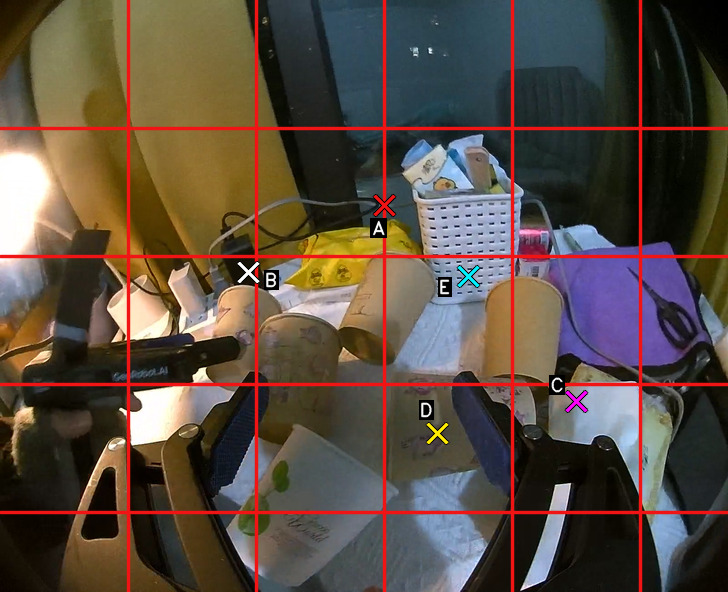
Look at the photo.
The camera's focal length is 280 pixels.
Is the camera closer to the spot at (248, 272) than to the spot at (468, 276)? No.
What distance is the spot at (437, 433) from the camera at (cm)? Approximately 12.2 cm.
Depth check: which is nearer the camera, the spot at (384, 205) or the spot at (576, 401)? That would be the spot at (576, 401).
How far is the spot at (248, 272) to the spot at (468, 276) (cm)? My estimate is 23.7 cm.
